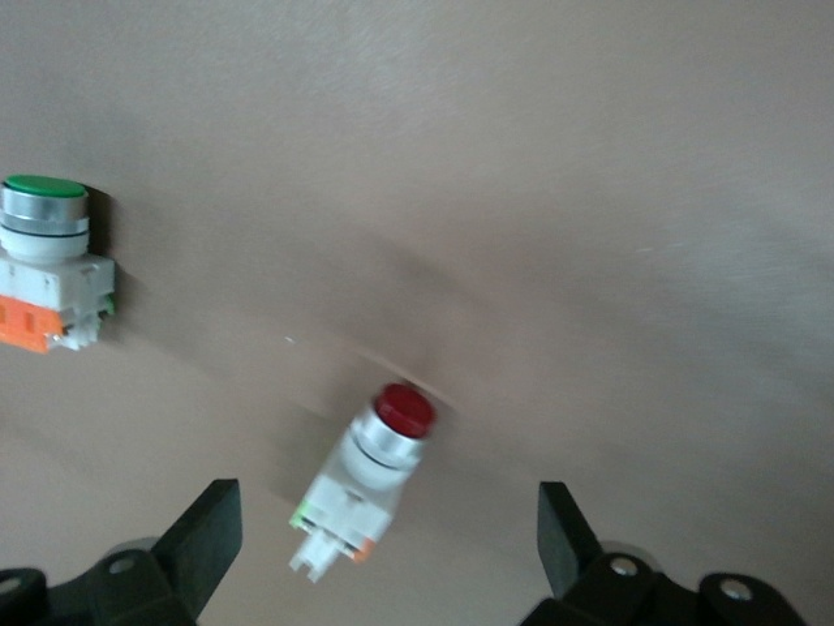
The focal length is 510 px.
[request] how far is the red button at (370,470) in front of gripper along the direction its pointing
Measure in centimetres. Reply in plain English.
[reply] The forward distance from the fingertips along the gripper's pointing direction to the red button at (370,470) is 2.3 centimetres.
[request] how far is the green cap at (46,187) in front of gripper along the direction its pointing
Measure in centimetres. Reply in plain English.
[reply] The forward distance from the fingertips along the gripper's pointing direction to the green cap at (46,187) is 3.0 centimetres.
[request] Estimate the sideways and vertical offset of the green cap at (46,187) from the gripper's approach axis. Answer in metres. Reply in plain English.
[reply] In the gripper's own frame, pointing the fingers straight at the green cap at (46,187) calls for a shift of 0.128 metres to the left and 0.109 metres up.
